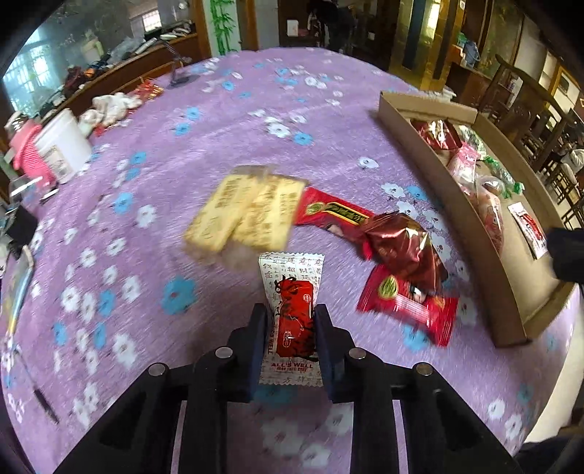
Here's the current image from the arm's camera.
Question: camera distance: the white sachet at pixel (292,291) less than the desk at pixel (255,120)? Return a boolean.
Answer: true

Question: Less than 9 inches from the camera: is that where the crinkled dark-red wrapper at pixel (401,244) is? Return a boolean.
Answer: true

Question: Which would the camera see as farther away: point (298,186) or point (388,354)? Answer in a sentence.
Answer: I think point (298,186).

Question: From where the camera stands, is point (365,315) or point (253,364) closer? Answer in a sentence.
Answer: Point (253,364) sits closer.

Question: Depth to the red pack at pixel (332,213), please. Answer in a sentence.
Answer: It's 5.7 inches away.

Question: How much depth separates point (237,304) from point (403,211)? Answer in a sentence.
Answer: Point (403,211) sits 1.3 inches further back.

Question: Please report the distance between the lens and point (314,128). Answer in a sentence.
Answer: It's about 8.8 inches away.

